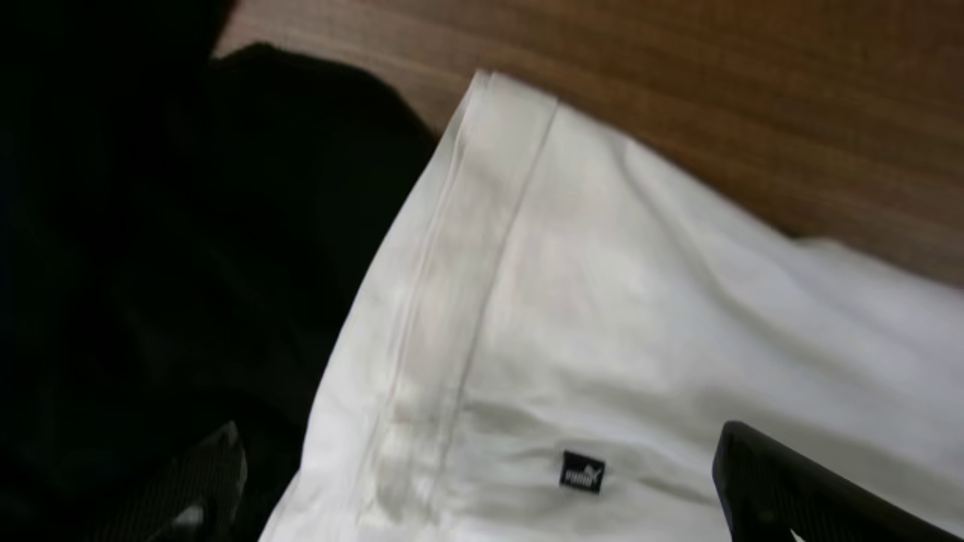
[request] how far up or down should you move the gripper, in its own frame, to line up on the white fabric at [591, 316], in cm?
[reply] Down by 2.8 cm.
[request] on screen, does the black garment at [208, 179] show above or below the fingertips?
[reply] Above.
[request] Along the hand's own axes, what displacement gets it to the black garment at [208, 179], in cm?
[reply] Left by 9.3 cm, up by 2.7 cm and forward by 9.2 cm.
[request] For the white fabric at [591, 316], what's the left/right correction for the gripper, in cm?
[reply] Right by 4.3 cm.
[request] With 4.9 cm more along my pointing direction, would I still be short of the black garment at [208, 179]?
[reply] Yes.
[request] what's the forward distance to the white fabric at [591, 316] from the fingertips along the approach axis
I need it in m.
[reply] 0.093 m.
